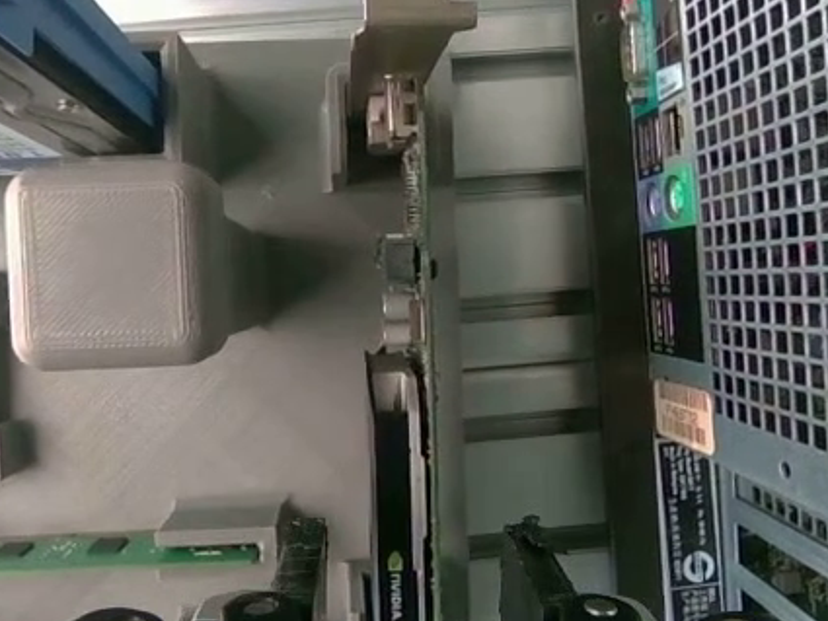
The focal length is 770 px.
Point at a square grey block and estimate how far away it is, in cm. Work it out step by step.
Location: (121, 263)
Endpoints: (8, 266), (225, 259)
Apparent size = sqrt((225 - 8)^2 + (266 - 259)^2) = 217 px
True size: about 3.0 cm
Distance from the camera = focal length * true size / apparent size = 770 * 3.0 / 217 = 10.6 cm
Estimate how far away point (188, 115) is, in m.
0.212
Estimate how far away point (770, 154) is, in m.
0.162
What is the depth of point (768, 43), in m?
0.162
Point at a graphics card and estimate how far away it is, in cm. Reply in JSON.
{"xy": [414, 475], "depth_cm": 17.2}
